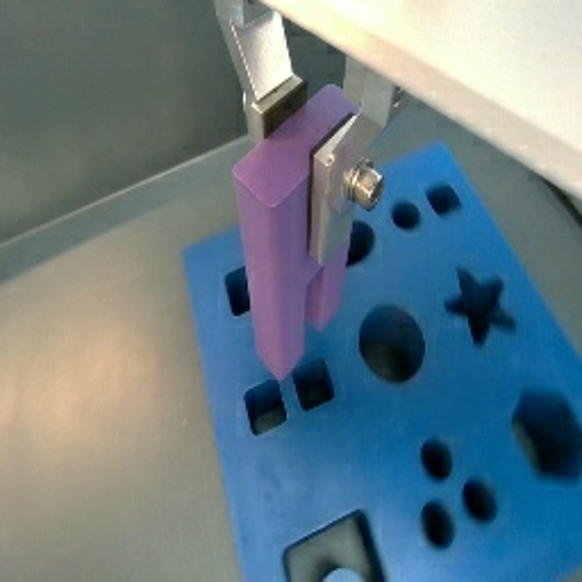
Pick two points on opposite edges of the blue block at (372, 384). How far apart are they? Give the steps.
Physical size ≈ 23.0 cm
Opposite edges: (213, 413), (571, 348)
Apparent size = √((571 - 213)² + (413 - 348)²) = 364 px
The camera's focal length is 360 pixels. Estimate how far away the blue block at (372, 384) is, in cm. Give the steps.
Distance from the camera = focal length × physical size / apparent size = 360 × 23.0 / 364 = 22.7 cm
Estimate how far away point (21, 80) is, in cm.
29.2
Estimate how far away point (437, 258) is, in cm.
25.6
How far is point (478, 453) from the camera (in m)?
0.205
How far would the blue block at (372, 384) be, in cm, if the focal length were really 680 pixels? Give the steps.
Distance from the camera = focal length × physical size / apparent size = 680 × 23.0 / 364 = 43.0 cm
